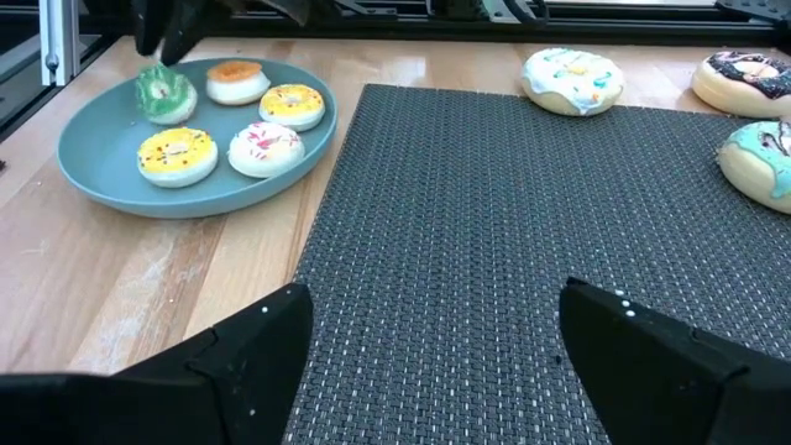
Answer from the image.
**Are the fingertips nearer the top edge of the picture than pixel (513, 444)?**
yes

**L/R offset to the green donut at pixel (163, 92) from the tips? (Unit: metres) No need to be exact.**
0.19m to the left

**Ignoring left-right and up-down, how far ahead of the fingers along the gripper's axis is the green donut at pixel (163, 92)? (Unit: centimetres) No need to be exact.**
around 22cm

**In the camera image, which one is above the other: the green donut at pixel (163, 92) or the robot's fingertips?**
the green donut at pixel (163, 92)

